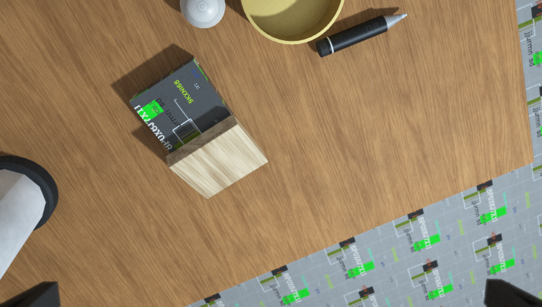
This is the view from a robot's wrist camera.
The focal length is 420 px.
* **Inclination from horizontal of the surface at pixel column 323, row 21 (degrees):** 88°
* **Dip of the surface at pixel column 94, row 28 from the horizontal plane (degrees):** 0°
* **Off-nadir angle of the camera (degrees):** 25°
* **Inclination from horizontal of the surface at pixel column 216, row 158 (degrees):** 25°
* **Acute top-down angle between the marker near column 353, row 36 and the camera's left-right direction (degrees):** 20°
